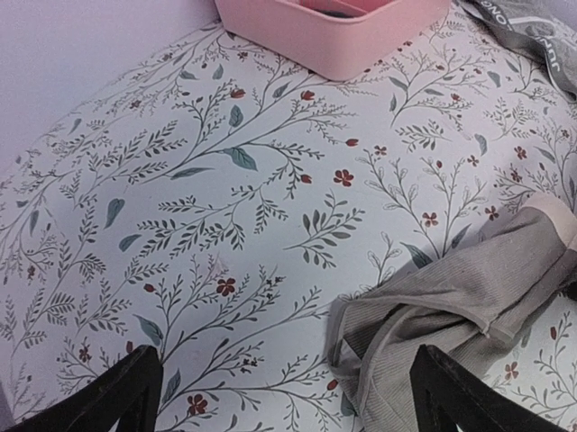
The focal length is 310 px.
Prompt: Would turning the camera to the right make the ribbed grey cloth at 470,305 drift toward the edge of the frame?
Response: No

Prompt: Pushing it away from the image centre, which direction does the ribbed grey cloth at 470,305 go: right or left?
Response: Right

